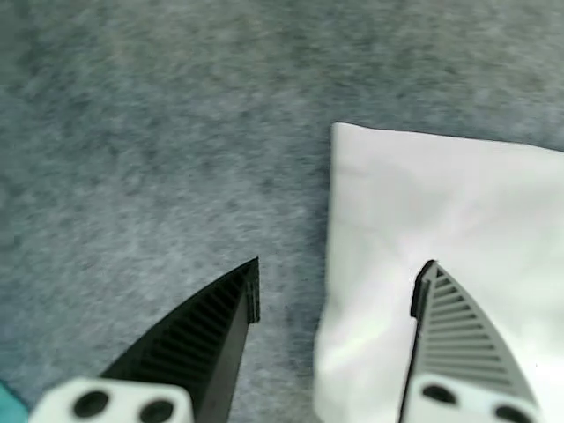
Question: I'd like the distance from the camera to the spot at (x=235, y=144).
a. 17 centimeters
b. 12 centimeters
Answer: a. 17 centimeters

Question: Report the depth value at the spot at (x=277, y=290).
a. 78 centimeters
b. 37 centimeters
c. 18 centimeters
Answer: c. 18 centimeters

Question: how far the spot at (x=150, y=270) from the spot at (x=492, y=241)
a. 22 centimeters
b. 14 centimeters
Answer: b. 14 centimeters

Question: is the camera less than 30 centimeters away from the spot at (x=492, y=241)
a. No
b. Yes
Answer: b. Yes

